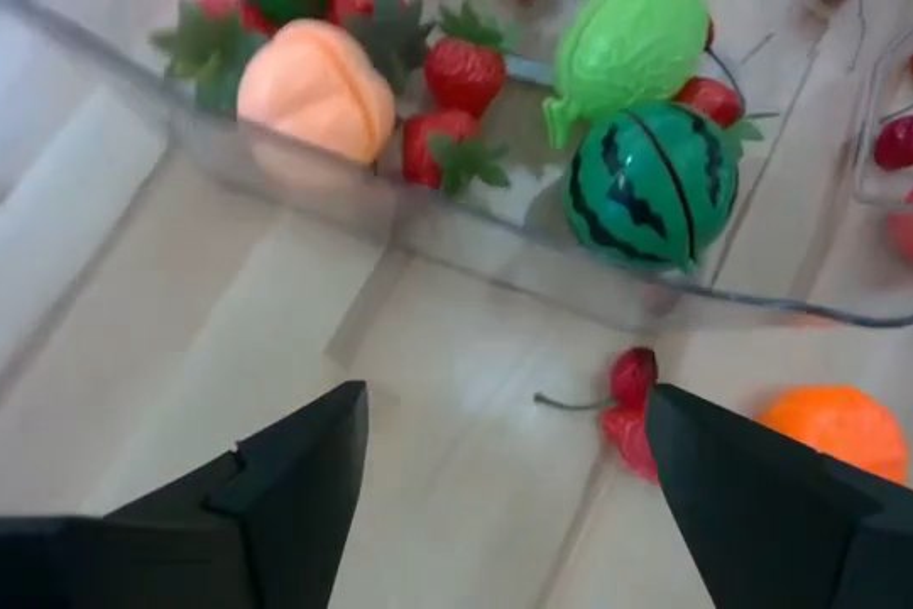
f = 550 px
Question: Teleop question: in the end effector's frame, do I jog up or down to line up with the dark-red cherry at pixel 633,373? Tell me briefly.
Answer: The gripper should go down.

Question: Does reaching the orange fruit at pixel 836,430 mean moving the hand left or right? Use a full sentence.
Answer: Compared with the jaws, the orange fruit at pixel 836,430 is off to the right.

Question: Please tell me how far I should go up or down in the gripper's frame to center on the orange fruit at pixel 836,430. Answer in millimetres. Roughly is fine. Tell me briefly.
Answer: Go 56 mm down.

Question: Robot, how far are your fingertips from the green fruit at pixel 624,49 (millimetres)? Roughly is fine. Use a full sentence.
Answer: The gap between the jaw tips and the green fruit at pixel 624,49 is about 159 mm.

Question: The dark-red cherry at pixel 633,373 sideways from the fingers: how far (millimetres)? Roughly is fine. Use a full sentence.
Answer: The side offset from the fingertips to the dark-red cherry at pixel 633,373 works out to 58 mm right.

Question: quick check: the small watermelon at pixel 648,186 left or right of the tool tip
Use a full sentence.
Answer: With respect to the fingers, the small watermelon at pixel 648,186 is located on the right.

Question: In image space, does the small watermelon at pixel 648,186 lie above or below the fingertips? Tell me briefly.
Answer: The small watermelon at pixel 648,186 appears above the fingertips in the frame.

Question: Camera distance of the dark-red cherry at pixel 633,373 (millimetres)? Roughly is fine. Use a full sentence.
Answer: The range from the camera to the dark-red cherry at pixel 633,373 is 214 mm.

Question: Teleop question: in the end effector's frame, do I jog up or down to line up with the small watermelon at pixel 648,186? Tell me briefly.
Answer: Shift up.

